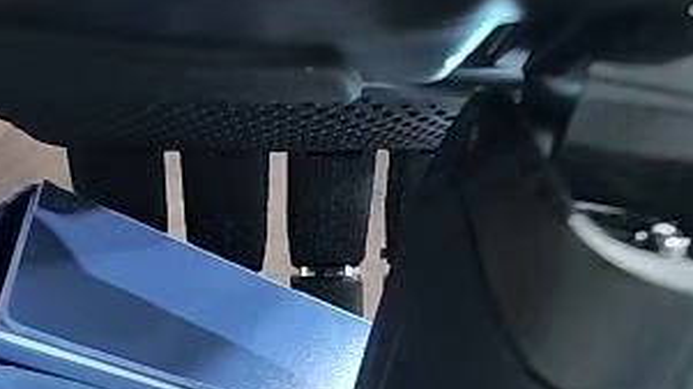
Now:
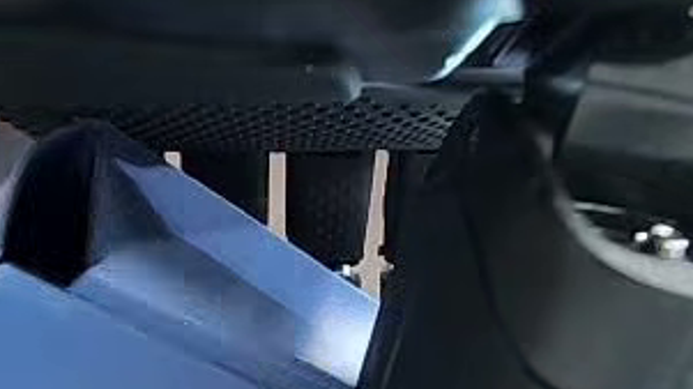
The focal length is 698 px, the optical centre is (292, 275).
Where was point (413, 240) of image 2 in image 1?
on the gripper
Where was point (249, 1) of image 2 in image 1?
on the gripper
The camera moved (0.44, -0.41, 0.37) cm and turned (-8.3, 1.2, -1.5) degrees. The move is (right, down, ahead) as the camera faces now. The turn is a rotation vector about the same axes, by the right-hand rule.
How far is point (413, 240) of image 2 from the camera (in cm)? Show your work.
Same point in image 1: it moves with the camera, so can't triangulate
Depth ≈ 6.5 cm
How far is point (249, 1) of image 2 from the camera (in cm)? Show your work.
Same point in image 1: it moves with the camera, so can't triangulate
Depth ≈ 5.1 cm
